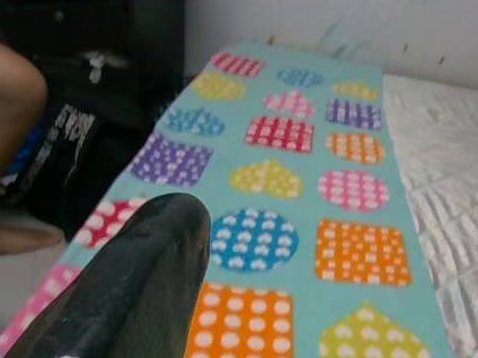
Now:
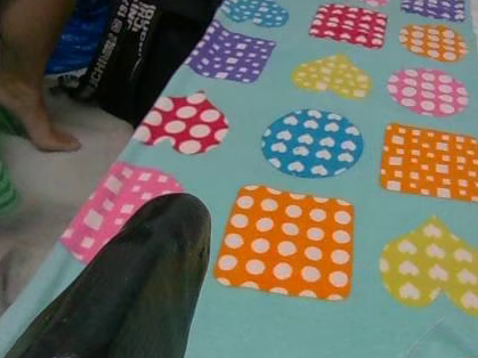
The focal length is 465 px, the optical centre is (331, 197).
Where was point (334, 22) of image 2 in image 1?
[267, 131]
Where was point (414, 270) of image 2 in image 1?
[351, 352]
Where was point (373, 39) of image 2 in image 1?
[302, 145]
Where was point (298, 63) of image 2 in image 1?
[235, 167]
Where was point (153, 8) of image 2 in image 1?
[92, 118]
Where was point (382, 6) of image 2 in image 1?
[309, 117]
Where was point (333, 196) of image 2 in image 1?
[272, 288]
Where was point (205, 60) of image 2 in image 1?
[146, 167]
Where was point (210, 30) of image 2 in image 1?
[151, 139]
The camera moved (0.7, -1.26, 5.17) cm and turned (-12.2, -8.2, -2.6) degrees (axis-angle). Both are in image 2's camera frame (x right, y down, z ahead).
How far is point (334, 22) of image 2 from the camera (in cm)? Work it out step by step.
Same point in image 1: (267, 131)
Lens distortion: small
With the camera's turn undone = (267, 131) rotated by (12.2, 8.2, 2.6) degrees = (338, 25)
Shift in x = 338 - 334 = 4 px, too small to triangulate
Estimated depth ≈ 84.7 cm
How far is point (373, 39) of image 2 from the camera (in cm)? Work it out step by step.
Same point in image 1: (302, 145)
Lens distortion: small
With the camera's turn undone = (302, 145) rotated by (12.2, 8.2, 2.6) degrees = (374, 41)
Shift in y = 41 - 39 = 2 px, too small to triangulate
Estimated depth ≈ 82.2 cm
